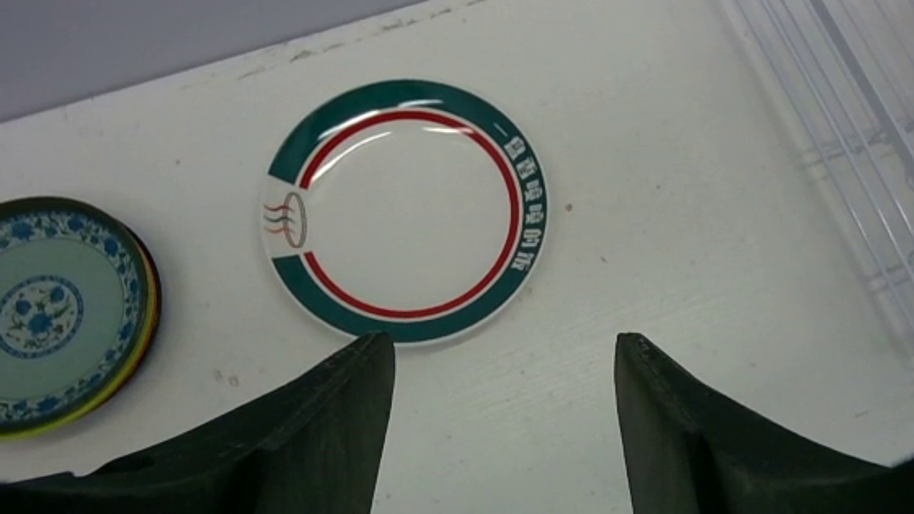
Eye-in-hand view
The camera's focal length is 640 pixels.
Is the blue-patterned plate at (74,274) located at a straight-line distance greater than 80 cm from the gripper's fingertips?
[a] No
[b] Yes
[a] No

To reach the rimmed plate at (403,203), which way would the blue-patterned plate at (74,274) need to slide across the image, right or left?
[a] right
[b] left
[a] right

